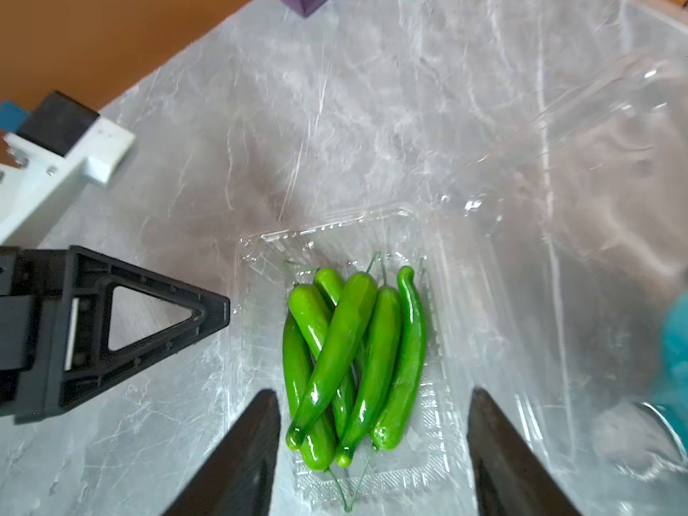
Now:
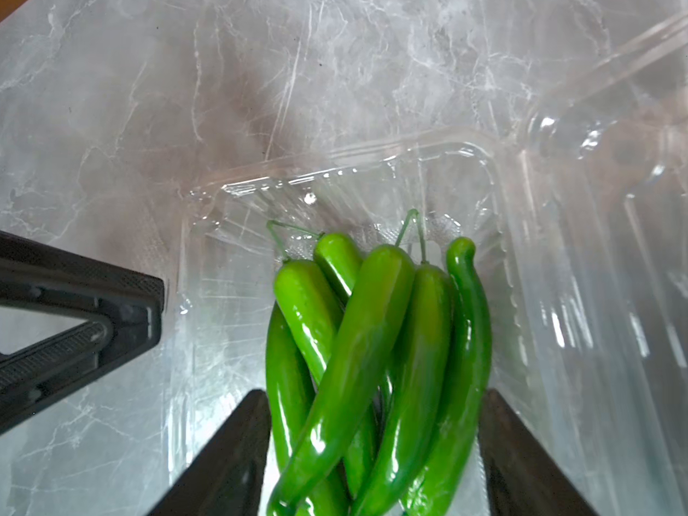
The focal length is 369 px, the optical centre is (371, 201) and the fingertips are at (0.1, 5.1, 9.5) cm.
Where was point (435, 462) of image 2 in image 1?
[391, 406]
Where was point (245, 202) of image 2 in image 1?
[273, 246]
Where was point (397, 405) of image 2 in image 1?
[367, 370]
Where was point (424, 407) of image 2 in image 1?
[384, 372]
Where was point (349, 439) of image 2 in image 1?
[335, 391]
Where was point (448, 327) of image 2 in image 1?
[399, 322]
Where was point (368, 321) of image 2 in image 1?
[349, 317]
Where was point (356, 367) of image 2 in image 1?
[340, 347]
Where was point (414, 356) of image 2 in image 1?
[377, 339]
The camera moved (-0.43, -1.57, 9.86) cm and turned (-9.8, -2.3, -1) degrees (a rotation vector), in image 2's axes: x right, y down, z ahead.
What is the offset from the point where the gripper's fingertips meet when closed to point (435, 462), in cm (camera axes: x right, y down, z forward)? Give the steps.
Same point in image 1: (391, 406)
Lens distortion: small
With the camera's turn undone = (391, 406) rotated by (9.8, 2.3, 1) degrees = (401, 331)
Disparity in y = 331 − 462 = -131 px
Pixels from centre = 331 − 201 = 130 px
Depth = (focal length × move down − pixels from centre × move ahead) ÷ disparity = (369 × (-1.57) − 130 × 9.86) ÷ (-131) = (-579.33 − 1281.8) ÷ (-131) = -1861.13 ÷ (-131) = 14.2 cm
Right of the camera ≈ 2.4 cm
Down from the camera ≈ 9.4 cm
From the fingertips = (right, down, depth) − fingertips = (2.4, 9.4, 14.2) − (0.1, 5.1, 9.5) = (2.3, 4.3, 4.7) cm
Between the fingers? no
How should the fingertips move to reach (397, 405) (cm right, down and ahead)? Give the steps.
Same point in image 1: (367, 370)
Lens distortion: small
With the camera's turn undone = (367, 370) rotated by (9.8, 2.3, 1) degrees = (379, 299)
Disparity in y = 299 − 405 = -106 px
Pixels from centre = 299 − 201 = 98 px
Depth = (focal length × move down − pixels from centre × move ahead) ÷ disparity = (369 × (-1.57) − 98 × 9.86) ÷ (-106) = (-579.33 − 966.28) ÷ (-106) = -1545.61 ÷ (-106) = 14.6 cm
Right of the camera ≈ 1.0 cm
Down from the camera ≈ 7.6 cm
From the fingertips = (right, down, depth) − fingertips = (1.0, 7.6, 14.6) − (0.1, 5.1, 9.5) = (0.9, 2.5, 5.1) cm
Between the fingers? no
